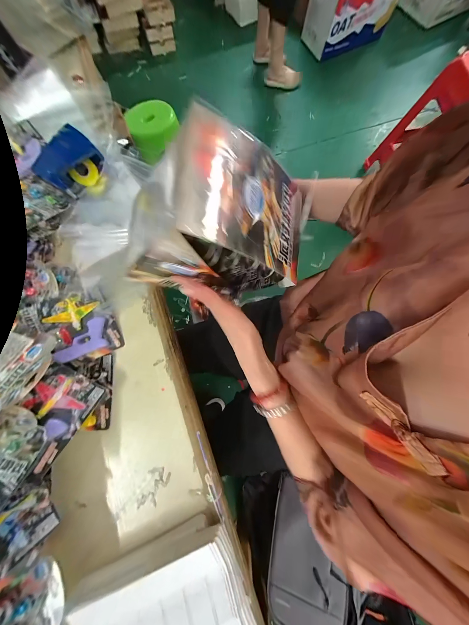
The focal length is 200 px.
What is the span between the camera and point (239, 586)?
11.61 inches

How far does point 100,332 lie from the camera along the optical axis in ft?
1.295

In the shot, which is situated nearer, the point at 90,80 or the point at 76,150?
the point at 76,150

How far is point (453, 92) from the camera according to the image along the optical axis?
79.1 cm

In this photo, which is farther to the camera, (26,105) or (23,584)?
(26,105)

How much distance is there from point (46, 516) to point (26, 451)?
0.357 feet

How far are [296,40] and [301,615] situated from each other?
2976 mm

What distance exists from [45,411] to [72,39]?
1011 mm

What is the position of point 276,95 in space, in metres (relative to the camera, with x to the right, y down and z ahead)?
(0.285, -1.458, 1.328)

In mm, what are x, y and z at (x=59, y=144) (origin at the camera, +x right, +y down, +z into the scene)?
(-389, -375, 441)

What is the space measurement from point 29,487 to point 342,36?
98.18 inches

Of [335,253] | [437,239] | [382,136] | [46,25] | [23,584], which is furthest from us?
[382,136]

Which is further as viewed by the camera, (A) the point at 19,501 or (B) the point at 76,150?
(B) the point at 76,150

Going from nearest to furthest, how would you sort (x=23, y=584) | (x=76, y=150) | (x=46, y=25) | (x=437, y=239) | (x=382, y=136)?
(x=437, y=239)
(x=23, y=584)
(x=76, y=150)
(x=46, y=25)
(x=382, y=136)

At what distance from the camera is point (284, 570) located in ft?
2.306

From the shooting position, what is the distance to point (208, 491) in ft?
1.138

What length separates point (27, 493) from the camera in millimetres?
301

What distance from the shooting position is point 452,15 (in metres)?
1.414

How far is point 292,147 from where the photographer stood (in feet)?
4.112

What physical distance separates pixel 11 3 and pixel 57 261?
0.708 metres

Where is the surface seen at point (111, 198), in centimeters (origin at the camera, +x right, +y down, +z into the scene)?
(-28.6, -26.4, 46.0)

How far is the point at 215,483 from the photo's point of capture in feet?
1.138

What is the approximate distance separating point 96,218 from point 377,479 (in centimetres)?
62.5
